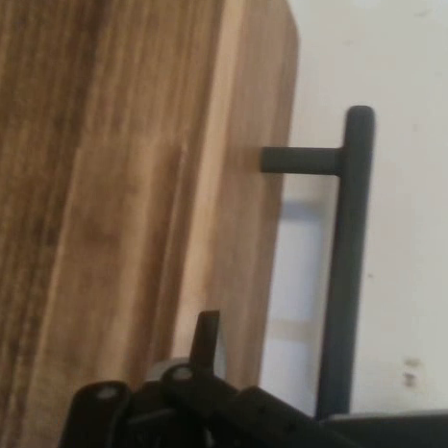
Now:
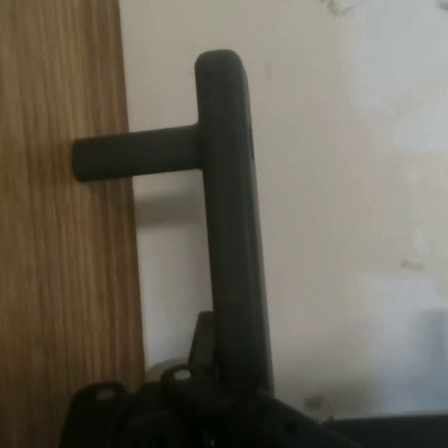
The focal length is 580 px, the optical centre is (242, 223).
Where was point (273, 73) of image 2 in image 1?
[420, 128]
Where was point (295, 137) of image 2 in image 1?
[429, 174]
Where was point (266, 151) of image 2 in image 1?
[406, 180]
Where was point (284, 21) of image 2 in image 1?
[434, 94]
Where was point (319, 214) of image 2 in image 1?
[438, 230]
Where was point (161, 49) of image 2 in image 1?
[341, 101]
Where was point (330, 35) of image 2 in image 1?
out of view
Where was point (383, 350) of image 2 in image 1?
out of view
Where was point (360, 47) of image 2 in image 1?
out of view
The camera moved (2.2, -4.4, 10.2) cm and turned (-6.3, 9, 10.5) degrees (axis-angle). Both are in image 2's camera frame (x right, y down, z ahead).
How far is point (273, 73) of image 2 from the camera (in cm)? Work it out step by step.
Same point in image 1: (420, 128)
Lens distortion: small
Corrected for the turn = (420, 128) rotated by (6.3, -9, -10.5) degrees = (302, 43)
Shift in y = 43 - 73 = -30 px
Pixels from centre = 43 - 223 = -180 px
Depth = (focal length * move down - pixels from centre * move ahead) / shift = (580 * (-4.4) - (-180) * 10.2) / (-30) = (-2552 - (-1836)) / (-30) = -716 / (-30) = 23.9 cm
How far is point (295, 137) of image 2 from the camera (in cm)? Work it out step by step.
Same point in image 1: (429, 174)
Lens distortion: small
Corrected for the turn = (429, 174) rotated by (6.3, -9, -10.5) degrees = (318, 87)
Shift in y = 87 - 137 = -50 px
Pixels from centre = 87 - 223 = -136 px
Depth = (focal length * move down - pixels from centre * move ahead) / shift = (580 * (-4.4) - (-136) * 10.2) / (-50) = (-2552 - (-1387.2)) / (-50) = -1164.8 / (-50) = 23.3 cm
